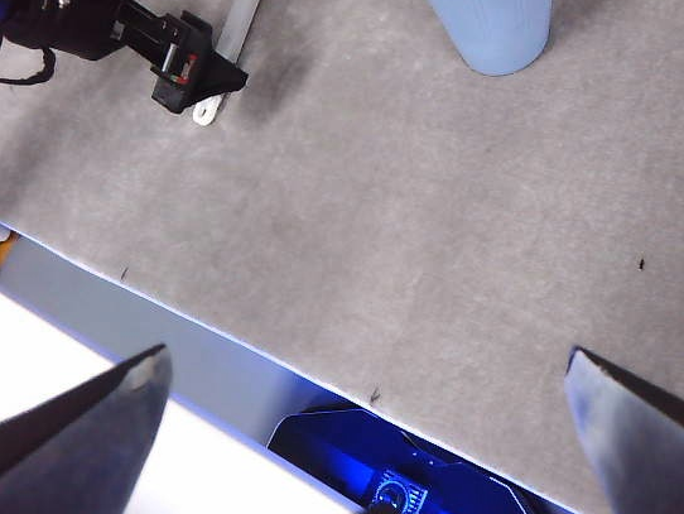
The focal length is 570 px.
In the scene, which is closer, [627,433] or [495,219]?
[627,433]

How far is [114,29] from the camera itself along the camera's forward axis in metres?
0.374

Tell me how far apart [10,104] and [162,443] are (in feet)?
1.218

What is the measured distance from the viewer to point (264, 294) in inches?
14.94

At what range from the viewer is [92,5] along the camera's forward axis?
0.353 meters

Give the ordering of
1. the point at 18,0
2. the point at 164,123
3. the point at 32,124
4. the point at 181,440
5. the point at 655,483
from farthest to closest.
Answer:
the point at 32,124, the point at 164,123, the point at 181,440, the point at 18,0, the point at 655,483

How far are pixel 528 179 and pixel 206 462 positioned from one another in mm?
261

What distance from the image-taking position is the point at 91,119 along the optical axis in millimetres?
499

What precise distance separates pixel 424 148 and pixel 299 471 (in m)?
0.215

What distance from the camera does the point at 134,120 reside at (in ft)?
1.569

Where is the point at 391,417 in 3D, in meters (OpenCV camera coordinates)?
(0.028, 0.090, 0.321)

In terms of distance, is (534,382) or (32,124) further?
(32,124)

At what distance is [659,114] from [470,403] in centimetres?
19.2

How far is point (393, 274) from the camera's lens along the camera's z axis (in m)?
0.346

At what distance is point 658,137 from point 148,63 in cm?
39.8

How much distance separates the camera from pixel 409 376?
32.4 centimetres

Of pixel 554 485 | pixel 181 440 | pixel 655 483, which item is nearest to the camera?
pixel 655 483

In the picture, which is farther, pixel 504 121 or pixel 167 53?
pixel 167 53

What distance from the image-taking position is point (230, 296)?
15.35 inches

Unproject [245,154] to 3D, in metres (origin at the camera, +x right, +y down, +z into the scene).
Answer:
(-0.071, -0.075, 0.422)

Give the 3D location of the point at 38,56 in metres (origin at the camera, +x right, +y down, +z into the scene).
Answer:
(-0.288, -0.191, 0.557)

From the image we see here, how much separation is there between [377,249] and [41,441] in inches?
10.94

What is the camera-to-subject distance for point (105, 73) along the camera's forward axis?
1.676 ft
